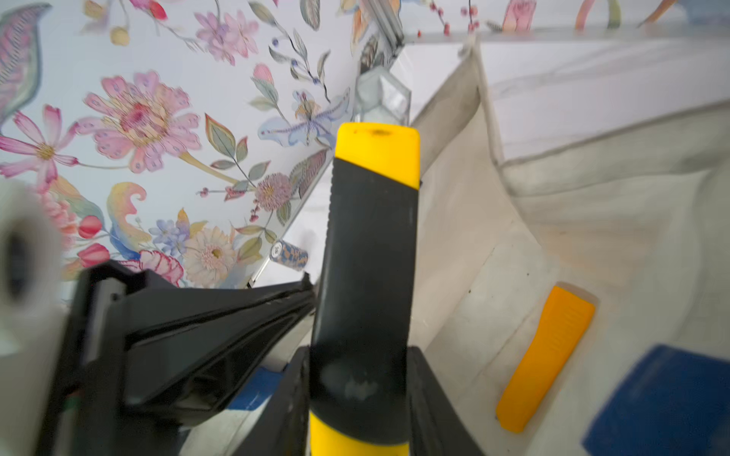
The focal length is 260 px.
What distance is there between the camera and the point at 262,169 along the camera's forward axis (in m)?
0.553

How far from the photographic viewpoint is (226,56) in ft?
1.430

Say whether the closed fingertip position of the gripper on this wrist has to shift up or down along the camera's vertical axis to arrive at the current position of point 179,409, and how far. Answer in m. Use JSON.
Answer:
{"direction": "down", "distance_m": 0.020}

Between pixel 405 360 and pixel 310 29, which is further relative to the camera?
pixel 310 29

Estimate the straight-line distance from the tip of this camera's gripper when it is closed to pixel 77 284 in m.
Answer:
0.128

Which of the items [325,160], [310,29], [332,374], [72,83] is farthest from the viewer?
[325,160]

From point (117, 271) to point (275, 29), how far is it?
0.483 m

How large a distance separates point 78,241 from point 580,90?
0.768 metres

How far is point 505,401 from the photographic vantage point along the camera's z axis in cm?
24.2

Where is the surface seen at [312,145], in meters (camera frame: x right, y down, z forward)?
(-0.104, -0.161, 0.605)

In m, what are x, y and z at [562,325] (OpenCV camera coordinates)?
(0.193, 0.093, 0.239)

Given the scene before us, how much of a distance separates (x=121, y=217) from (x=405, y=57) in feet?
2.004

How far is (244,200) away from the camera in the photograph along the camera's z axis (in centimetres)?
55.6

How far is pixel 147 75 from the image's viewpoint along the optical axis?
15.14 inches

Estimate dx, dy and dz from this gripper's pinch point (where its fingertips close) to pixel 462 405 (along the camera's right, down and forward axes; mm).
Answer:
(108, 127, 165)

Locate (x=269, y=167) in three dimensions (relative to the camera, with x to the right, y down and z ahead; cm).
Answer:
(-19.0, -10.6, 56.1)

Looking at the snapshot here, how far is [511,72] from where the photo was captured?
0.393 metres

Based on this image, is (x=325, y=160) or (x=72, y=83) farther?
(x=325, y=160)

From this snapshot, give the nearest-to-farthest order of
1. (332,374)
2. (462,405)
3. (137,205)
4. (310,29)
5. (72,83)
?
(332,374) → (462,405) → (72,83) → (137,205) → (310,29)

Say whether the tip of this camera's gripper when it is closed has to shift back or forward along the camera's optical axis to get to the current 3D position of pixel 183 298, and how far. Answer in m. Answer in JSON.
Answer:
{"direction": "forward", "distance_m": 0.018}

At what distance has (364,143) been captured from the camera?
0.091 meters

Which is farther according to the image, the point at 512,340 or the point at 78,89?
the point at 78,89

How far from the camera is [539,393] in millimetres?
231

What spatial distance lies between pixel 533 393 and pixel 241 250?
0.571 metres

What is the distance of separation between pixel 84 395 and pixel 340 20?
626 mm

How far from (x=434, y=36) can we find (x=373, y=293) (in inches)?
24.17

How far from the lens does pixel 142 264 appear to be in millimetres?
481
